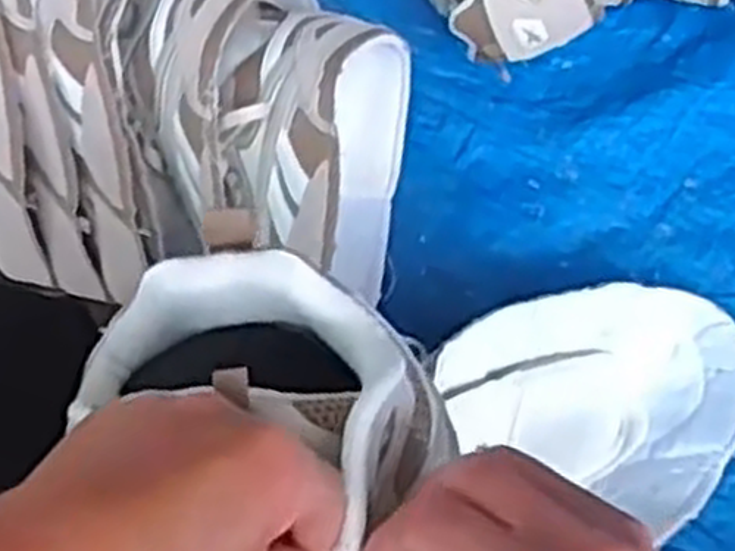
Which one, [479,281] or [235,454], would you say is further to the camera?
[479,281]

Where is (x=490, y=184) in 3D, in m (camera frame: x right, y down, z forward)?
(0.083, -0.062, 0.749)

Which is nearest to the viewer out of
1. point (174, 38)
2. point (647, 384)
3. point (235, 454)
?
point (235, 454)

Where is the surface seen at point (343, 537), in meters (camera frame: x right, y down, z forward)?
(-0.007, 0.073, 0.326)

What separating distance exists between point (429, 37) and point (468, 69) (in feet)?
0.119

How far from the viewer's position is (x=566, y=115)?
756 millimetres

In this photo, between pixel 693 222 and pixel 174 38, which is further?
pixel 693 222

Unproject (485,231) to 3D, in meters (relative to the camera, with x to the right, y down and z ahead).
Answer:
(0.079, -0.030, 0.740)

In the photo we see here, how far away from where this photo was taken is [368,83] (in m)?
0.735

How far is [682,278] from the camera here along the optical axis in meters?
0.738

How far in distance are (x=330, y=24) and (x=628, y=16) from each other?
0.253 m

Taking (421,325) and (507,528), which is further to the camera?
(421,325)

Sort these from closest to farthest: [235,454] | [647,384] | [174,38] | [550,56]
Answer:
[235,454], [174,38], [647,384], [550,56]

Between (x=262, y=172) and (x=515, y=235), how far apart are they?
18.9 centimetres

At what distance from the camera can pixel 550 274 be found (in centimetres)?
73.9

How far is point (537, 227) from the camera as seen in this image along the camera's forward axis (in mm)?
740

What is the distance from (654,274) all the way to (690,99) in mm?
124

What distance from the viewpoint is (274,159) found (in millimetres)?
638

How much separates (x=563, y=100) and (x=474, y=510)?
511mm

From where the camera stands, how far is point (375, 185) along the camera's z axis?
2.459ft

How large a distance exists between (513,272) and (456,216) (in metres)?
0.053

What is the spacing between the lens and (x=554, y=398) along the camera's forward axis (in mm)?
688

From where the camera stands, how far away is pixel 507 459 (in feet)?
1.057
